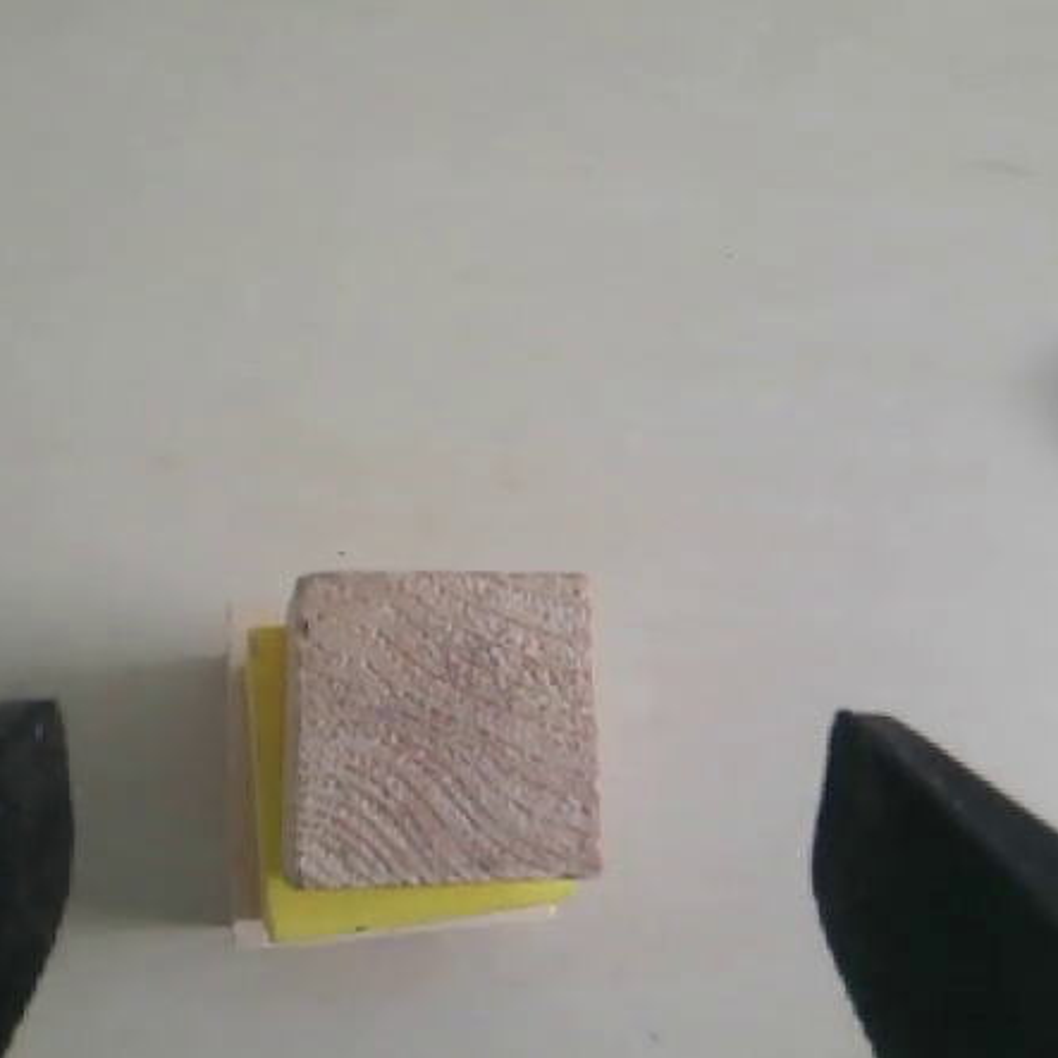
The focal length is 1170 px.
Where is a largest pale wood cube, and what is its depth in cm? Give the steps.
Pixel: (443, 765)
Endpoints: (287, 730), (595, 730)
Span in the image = 595 − 287 = 308 px
Real span ≈ 5.0 cm
Distance = focal length × real span / span in the image = 1170 × 5.0 / 308 = 19.0 cm
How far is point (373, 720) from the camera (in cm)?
18.6
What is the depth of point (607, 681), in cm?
39.2
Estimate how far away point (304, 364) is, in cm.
40.4
